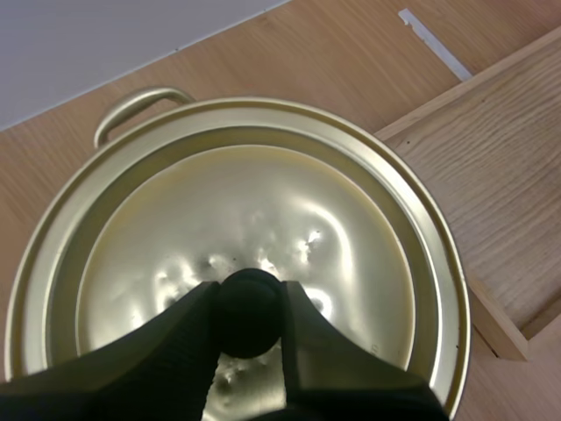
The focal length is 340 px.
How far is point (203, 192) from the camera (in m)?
0.15
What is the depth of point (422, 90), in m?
0.27
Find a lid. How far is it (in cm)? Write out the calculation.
Position in the image: (219, 188)
Endpoints: (37, 228), (459, 265)
Size in the image = √((459 - 37)² + (265 - 228)²) = 424 px
Real size ≈ 18.0 cm
Depth = focal length · real size / size in the image = 340 · 18.0 / 424 = 14.4 cm
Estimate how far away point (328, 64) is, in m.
0.28
